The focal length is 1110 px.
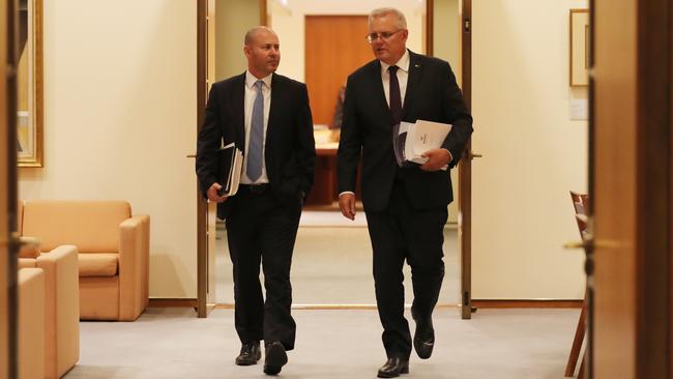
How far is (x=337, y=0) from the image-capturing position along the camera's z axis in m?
17.5

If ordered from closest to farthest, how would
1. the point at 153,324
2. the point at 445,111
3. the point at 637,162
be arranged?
1. the point at 637,162
2. the point at 445,111
3. the point at 153,324

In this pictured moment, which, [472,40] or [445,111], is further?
[472,40]

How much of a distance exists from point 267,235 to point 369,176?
0.59 m

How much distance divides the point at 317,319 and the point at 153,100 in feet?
5.98

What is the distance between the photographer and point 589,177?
318 cm

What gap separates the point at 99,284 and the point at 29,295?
225 centimetres

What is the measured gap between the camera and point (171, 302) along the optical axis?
742 centimetres

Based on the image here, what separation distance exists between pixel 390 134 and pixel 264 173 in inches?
25.8

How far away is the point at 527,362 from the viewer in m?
5.67

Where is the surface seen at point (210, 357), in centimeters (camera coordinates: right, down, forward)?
(-66, 88, 580)

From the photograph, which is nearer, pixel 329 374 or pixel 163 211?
pixel 329 374

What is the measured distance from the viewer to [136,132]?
739 centimetres

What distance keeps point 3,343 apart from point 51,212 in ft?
14.2

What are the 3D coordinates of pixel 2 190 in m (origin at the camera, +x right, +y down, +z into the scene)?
(-0.88, 0.00, 2.92)

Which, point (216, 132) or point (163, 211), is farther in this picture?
point (163, 211)

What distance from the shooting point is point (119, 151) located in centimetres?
741

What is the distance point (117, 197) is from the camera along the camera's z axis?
743cm

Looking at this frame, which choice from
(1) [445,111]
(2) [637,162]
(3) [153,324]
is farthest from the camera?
(3) [153,324]

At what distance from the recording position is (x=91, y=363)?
18.5 feet

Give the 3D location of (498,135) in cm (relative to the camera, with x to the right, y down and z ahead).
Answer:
(108, -36, 738)

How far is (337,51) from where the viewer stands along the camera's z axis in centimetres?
1900

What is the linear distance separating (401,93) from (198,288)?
7.92 ft
